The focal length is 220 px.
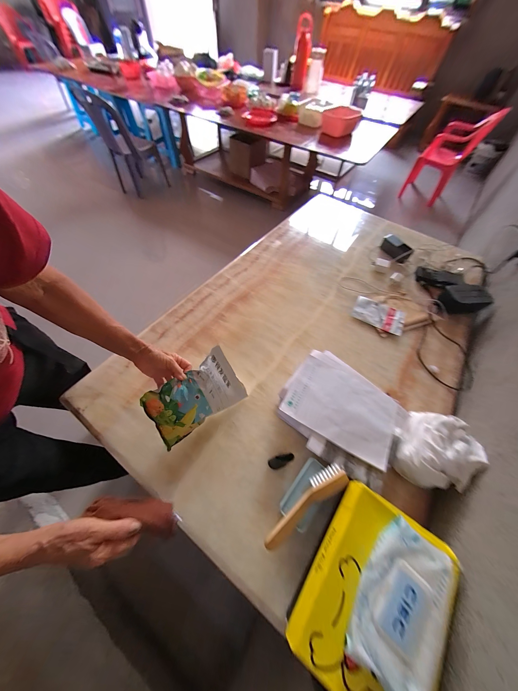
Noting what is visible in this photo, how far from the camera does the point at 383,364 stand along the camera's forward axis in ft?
2.220

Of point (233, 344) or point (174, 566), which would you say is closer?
point (233, 344)

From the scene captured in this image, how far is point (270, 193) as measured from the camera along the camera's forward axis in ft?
6.324

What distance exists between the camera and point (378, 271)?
0.913 m

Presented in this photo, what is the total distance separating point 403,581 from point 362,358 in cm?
47.9

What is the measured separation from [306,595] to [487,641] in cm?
24.1

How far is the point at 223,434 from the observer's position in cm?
55.4

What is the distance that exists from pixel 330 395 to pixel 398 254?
769 mm

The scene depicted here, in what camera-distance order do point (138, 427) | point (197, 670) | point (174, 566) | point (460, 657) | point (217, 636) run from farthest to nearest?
point (174, 566)
point (217, 636)
point (197, 670)
point (138, 427)
point (460, 657)

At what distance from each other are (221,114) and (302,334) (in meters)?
2.175

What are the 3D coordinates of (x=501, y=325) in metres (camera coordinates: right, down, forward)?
(0.751, -0.063, 0.681)

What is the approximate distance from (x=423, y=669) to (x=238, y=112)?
2765 millimetres

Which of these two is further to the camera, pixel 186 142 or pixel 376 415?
pixel 186 142

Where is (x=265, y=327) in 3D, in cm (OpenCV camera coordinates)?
(2.1, -6.2, 73.2)

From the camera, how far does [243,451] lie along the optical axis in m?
0.535

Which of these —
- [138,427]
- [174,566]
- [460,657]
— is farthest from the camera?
[174,566]

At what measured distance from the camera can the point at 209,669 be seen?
634 mm

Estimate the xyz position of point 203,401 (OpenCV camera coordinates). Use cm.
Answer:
(-12.6, 12.9, 50.3)

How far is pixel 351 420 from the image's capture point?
0.540 m

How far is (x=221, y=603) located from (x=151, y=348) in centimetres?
95.2

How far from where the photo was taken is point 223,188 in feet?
7.618

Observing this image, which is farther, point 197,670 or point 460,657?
point 197,670

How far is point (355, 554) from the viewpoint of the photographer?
37.4cm
